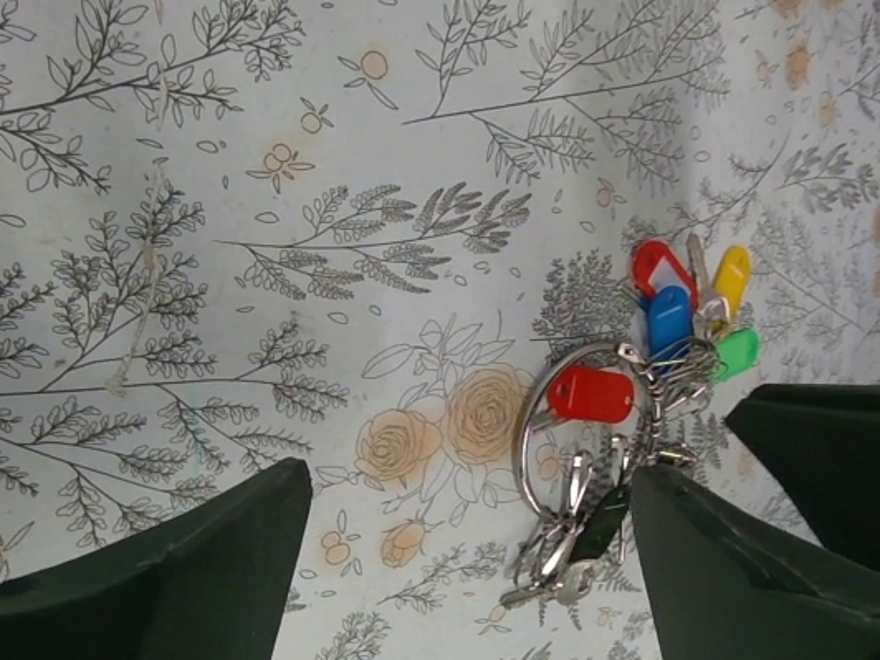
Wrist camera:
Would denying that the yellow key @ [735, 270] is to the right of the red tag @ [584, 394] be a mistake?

yes

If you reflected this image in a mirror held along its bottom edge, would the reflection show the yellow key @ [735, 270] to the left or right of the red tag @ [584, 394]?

right

